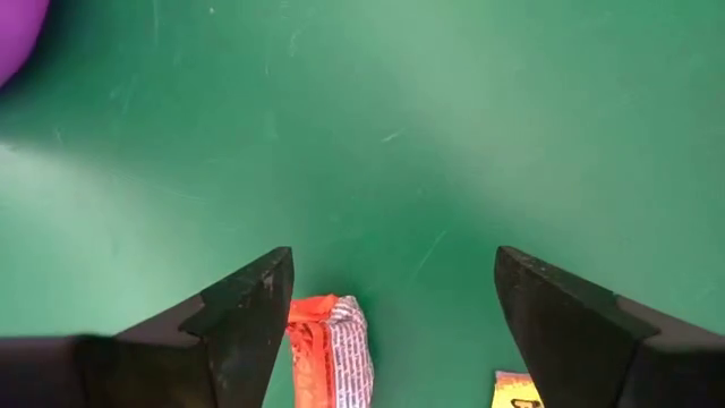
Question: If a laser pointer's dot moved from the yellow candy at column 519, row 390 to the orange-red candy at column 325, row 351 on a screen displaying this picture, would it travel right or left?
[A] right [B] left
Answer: [B]

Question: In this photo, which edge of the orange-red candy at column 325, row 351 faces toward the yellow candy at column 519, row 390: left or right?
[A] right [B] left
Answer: [A]

